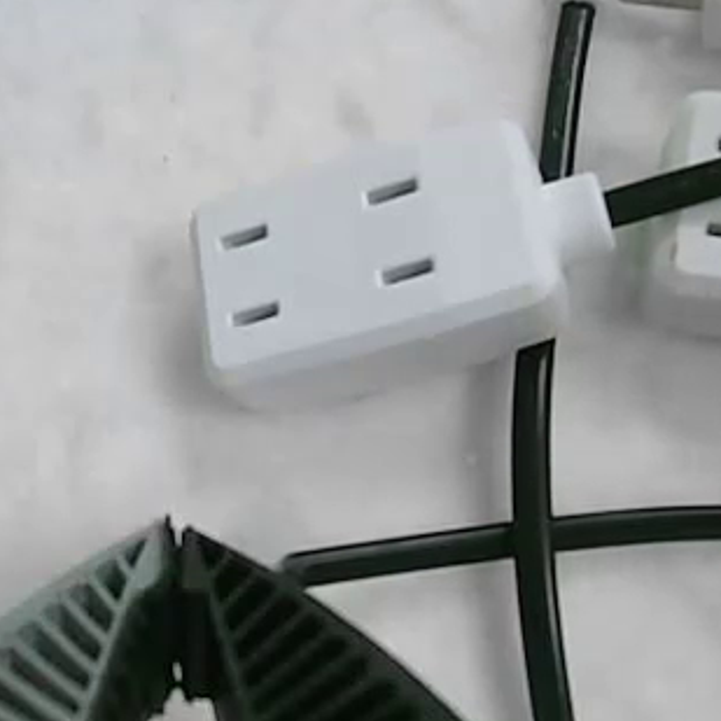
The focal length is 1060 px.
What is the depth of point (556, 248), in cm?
13.3
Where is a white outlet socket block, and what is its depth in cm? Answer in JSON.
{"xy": [395, 264], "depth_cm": 13.5}
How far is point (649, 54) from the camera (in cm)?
14.7
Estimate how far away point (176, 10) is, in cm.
16.0
